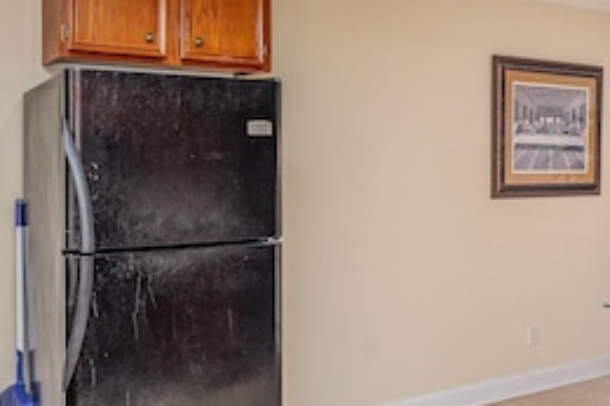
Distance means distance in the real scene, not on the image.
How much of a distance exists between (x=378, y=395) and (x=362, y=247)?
0.80 meters

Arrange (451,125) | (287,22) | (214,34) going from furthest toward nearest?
(451,125), (287,22), (214,34)

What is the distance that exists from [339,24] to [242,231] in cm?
157

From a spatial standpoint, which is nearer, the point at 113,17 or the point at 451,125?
the point at 113,17

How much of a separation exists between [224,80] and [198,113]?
0.14 meters

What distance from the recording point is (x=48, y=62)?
266 cm

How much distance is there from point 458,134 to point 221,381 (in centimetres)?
225

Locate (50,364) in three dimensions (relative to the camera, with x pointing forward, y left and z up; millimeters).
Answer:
(2229, 821, -517)

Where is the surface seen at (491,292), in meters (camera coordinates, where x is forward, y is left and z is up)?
(4.20, -1.09, -0.52)

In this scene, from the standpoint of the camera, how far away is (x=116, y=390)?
214cm

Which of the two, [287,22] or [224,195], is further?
[287,22]

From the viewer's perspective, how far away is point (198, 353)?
2.28 m

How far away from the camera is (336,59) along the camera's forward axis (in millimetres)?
3508

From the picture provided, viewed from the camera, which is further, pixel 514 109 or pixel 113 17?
pixel 514 109

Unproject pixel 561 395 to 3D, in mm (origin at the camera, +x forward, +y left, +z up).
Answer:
(4339, -1546, -1157)

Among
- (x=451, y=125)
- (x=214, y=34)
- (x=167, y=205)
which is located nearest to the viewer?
(x=167, y=205)

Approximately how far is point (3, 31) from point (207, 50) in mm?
792

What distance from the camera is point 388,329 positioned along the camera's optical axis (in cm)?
378

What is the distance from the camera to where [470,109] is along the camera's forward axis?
4.04 m

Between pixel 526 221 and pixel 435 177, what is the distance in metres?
0.79

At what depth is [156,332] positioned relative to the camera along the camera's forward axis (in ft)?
7.22

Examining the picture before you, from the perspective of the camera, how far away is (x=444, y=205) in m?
3.97

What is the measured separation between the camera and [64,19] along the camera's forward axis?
97.5 inches
